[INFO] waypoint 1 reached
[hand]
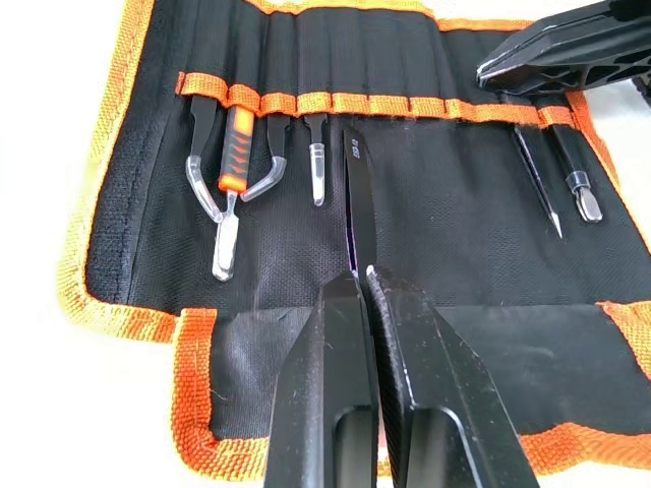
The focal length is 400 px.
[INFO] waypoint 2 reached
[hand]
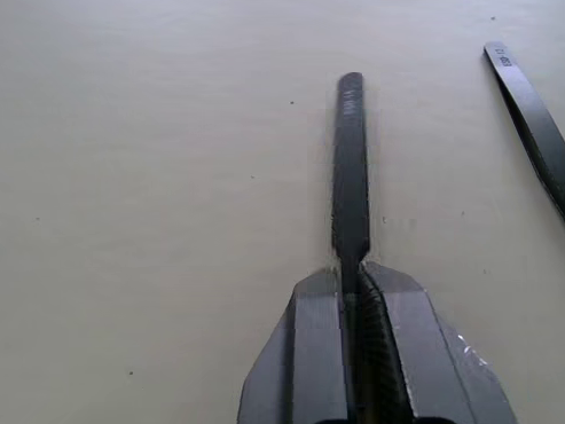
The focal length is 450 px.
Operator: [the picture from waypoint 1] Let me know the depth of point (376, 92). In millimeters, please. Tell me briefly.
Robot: It's 175 millimeters away.
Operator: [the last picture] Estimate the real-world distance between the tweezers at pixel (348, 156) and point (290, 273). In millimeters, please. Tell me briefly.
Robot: They're about 41 millimeters apart.
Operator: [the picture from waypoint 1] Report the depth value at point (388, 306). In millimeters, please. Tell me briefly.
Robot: The camera is 75 millimeters from point (388, 306).
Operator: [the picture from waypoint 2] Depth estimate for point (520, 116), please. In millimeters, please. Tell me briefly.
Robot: Point (520, 116) sits about 145 millimeters away.
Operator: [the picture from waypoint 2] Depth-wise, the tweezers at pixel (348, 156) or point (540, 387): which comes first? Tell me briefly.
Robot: Point (540, 387) is nearer the lens.
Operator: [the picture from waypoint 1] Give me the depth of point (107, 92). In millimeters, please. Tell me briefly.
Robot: Roughly 143 millimeters from the viewpoint.
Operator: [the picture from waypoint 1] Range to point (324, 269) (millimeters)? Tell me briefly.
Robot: Roughly 138 millimeters.
